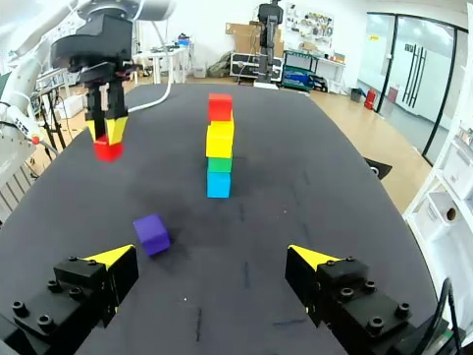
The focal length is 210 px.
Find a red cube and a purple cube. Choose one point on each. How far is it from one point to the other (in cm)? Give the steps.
Red cube: at (220, 107), depth ≈ 25.7 cm
Purple cube: at (151, 234), depth ≈ 19.5 cm
Gap across the image ≈ 16.2 cm
Depth gap = 25.7 − 19.5 = 6.2 cm
Distance = √(gap across the image² + depth gap²) = √(16.2² + 6.2²) = 17.3 cm
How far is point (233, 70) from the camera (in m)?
3.28
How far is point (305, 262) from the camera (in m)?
0.08
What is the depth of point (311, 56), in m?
3.14
